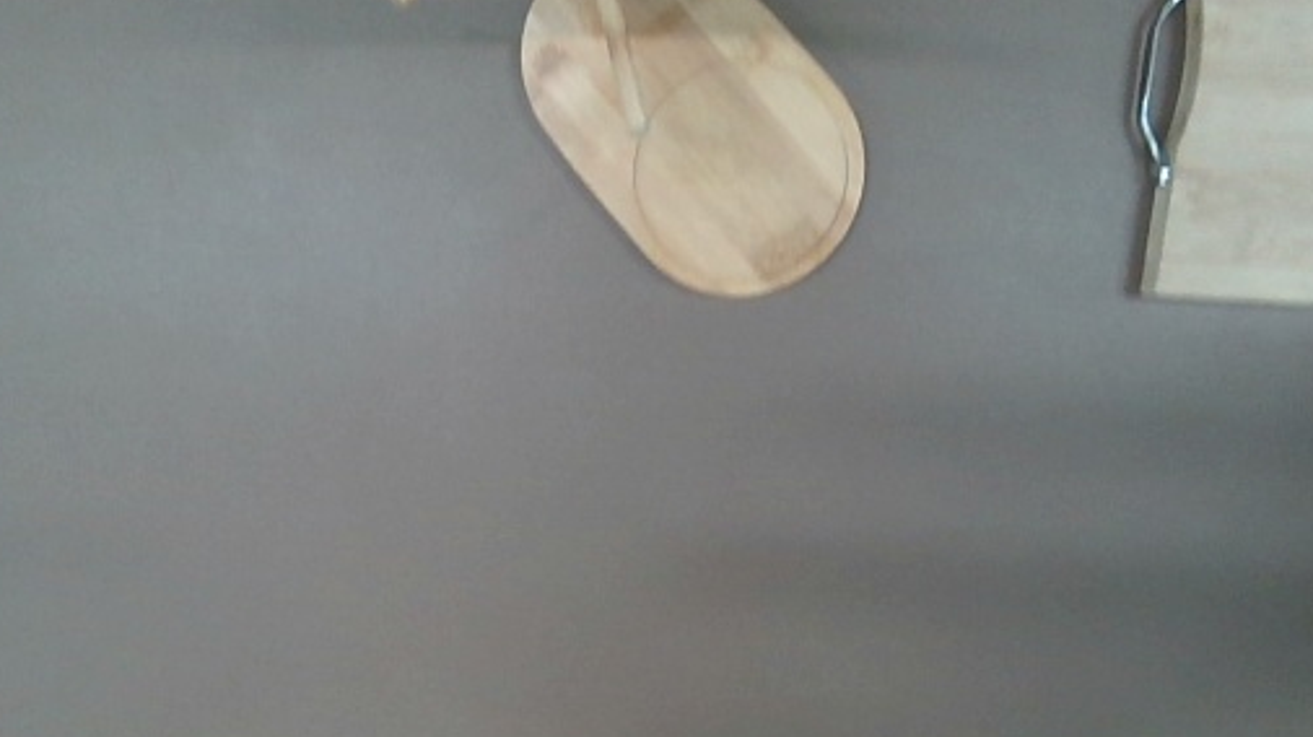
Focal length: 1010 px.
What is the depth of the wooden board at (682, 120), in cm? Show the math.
Real span ≈ 13.5 cm
Opposite edges: (597, 196), (784, 31)
Span in the image = √((784 - 597)² + (196 - 31)²) = 249 px
Distance from the camera = focal length × real span / span in the image = 1010 × 13.5 / 249 = 54.8 cm
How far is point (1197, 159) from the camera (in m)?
0.543
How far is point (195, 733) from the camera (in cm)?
65.2
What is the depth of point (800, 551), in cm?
61.0
